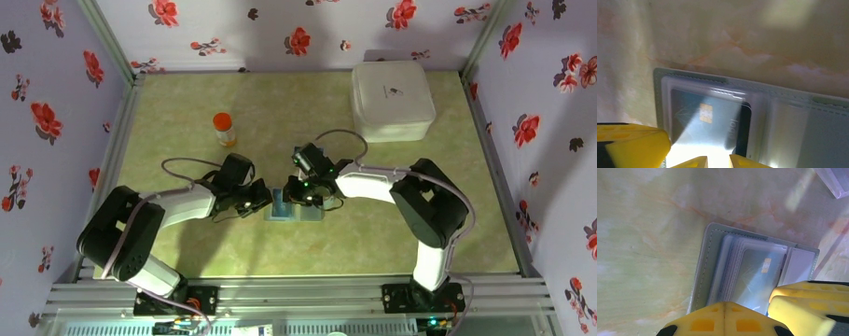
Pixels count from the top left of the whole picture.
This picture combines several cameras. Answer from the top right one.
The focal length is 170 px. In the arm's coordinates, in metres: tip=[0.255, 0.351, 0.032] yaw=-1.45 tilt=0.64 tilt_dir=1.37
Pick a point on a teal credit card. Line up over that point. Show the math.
Teal credit card: at (705, 119)
Where the gripper would land: (724, 157)
Gap right in the picture ≈ -0.011 m
Gap up in the picture ≈ 0.023 m
Picture right, in the arm's axes = (cos(yaw), sin(yaw)) = (cos(-1.45), sin(-1.45)) = (0.121, -0.993)
Picture up, in the arm's axes = (-sin(yaw), cos(yaw)) = (0.993, 0.121)
Move = gap right × picture right + gap up × picture up = -0.011 × (0.121, -0.993) + 0.023 × (0.993, 0.121) = (0.022, 0.014) m
Target = tip + move = (0.255, 0.351) + (0.022, 0.014) = (0.277, 0.365) m
Length of the move = √(0.022² + 0.014²) = 0.026 m
Lined up to begin with (within 0.02 m)? 0.026 ≥ 0.02, so no
